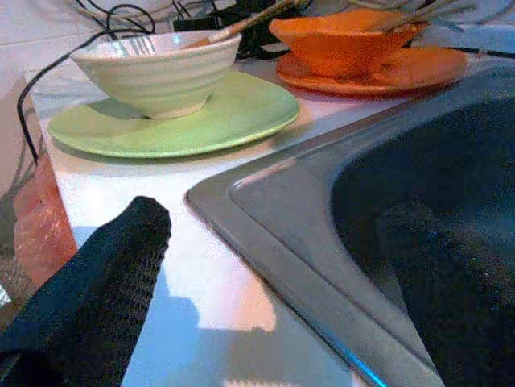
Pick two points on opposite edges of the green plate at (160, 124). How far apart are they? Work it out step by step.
True size ≈ 21.1 cm
Endpoints: (66, 144), (293, 96)
Size in the image = √((293 - 66)² + (144 - 96)²) = 232 px
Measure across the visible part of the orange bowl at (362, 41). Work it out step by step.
True size ≈ 13.4 cm
Endpoints: (291, 50), (415, 36)
Size in the image = √((415 - 291)² + (50 - 36)²) = 125 px
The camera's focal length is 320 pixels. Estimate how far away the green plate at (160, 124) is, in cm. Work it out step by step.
Distance from the camera = focal length × true size / size in the image = 320 × 21.1 / 232 = 29.1 cm
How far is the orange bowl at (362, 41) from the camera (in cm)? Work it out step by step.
Distance from the camera = focal length × true size / size in the image = 320 × 13.4 / 125 = 34.3 cm
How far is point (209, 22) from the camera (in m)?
0.527
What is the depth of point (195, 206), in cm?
19.9
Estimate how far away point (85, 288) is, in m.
0.061
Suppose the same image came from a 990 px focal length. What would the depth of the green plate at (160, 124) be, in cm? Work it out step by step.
Distance from the camera = focal length × true size / size in the image = 990 × 21.1 / 232 = 90.0 cm
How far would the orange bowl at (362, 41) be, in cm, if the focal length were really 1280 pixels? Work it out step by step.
Distance from the camera = focal length × true size / size in the image = 1280 × 13.4 / 125 = 137.2 cm
